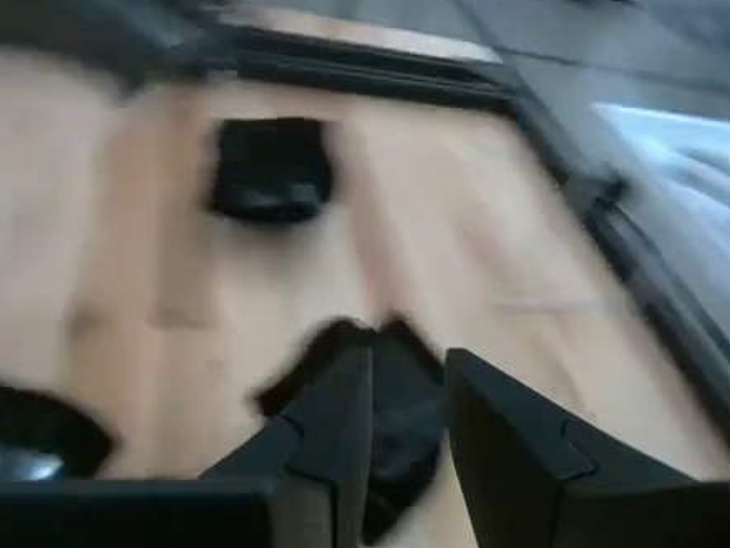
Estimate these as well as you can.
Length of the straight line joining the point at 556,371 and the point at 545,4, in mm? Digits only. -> 4057
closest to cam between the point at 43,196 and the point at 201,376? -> point at 201,376
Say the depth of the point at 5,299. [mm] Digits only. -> 288
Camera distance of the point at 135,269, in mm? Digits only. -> 326
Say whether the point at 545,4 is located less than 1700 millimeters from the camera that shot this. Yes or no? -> no
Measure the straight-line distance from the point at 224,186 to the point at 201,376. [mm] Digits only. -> 130
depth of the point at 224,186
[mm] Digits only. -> 356
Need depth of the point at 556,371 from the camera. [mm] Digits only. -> 363
